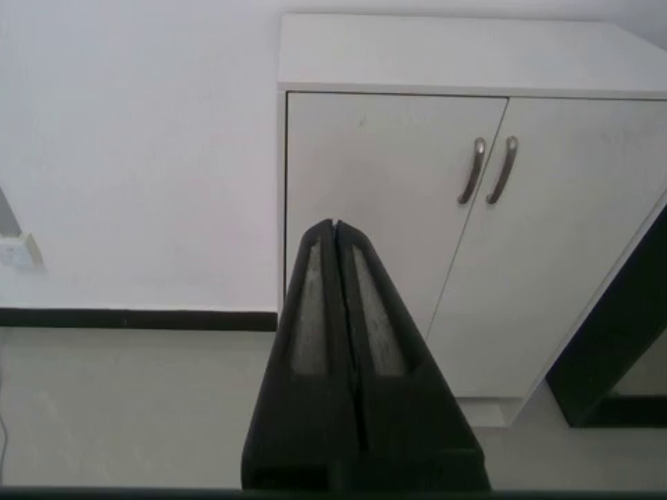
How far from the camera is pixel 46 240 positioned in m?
0.926

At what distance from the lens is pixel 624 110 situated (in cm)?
53.3

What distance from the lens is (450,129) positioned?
0.524 meters

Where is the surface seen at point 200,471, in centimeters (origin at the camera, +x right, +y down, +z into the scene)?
(-27.3, 45.5, 90.0)

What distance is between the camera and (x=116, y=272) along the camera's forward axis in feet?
3.284

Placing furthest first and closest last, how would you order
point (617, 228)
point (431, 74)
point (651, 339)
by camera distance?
point (651, 339), point (617, 228), point (431, 74)

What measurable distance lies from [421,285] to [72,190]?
2.239 ft

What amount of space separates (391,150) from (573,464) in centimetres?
88.1

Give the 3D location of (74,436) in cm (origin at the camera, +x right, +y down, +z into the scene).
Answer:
(-55.9, 40.4, 92.3)

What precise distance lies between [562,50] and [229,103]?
0.496m

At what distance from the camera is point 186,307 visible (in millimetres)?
1090

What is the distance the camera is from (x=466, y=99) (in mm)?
502

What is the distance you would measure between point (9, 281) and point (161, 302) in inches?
13.90

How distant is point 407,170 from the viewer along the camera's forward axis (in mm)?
552

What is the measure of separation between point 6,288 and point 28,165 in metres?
0.377

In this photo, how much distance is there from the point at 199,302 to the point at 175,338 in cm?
12.0

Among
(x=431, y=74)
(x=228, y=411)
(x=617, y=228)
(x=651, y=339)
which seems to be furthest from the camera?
(x=228, y=411)

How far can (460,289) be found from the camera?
711mm

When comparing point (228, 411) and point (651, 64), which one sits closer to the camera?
point (651, 64)

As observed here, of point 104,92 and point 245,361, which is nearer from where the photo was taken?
point 104,92

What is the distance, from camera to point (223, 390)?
102.9 cm

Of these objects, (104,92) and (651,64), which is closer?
(651,64)

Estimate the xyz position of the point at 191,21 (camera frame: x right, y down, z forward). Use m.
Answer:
(-0.218, -0.349, 0.676)
